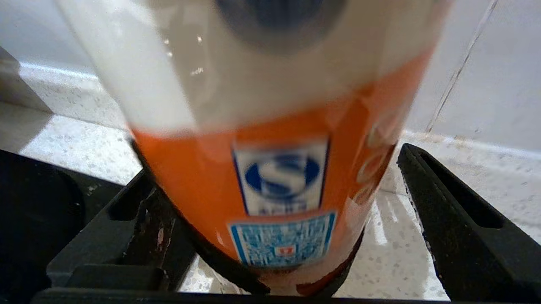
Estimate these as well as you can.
What depth would a depth sensor at the camera report for the point at x=501, y=73?
a: 27 millimetres
b: 48 millimetres
c: 150 millimetres
d: 85 millimetres
c: 150 millimetres
What depth would a depth sensor at the camera report for the point at x=484, y=17?
a: 135 millimetres
b: 89 millimetres
a: 135 millimetres
What depth would a depth sensor at the camera report for the point at x=457, y=62?
a: 90 millimetres
b: 53 millimetres
c: 31 millimetres
d: 153 millimetres
d: 153 millimetres
What depth would a depth sensor at the camera report for the point at x=69, y=162?
a: 195 millimetres
b: 277 millimetres
c: 392 millimetres
d: 138 millimetres
a: 195 millimetres
What depth would a depth sensor at the camera report for the point at x=470, y=139?
a: 58 millimetres
b: 172 millimetres
c: 100 millimetres
b: 172 millimetres
